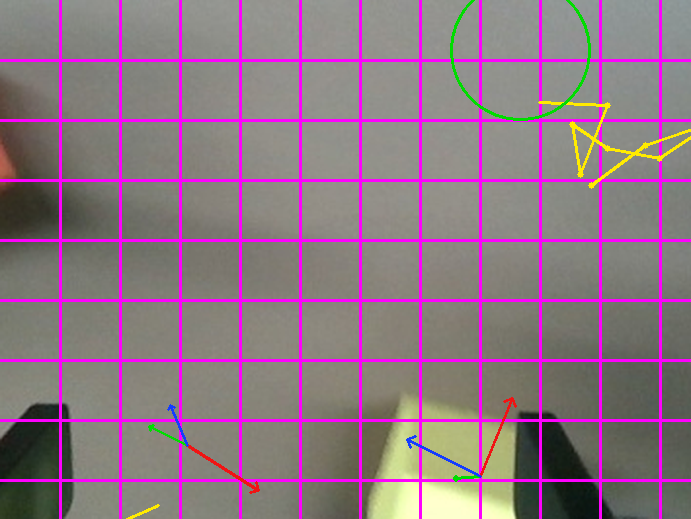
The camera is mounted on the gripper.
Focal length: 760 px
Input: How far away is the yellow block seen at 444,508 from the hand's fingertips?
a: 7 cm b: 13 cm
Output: b
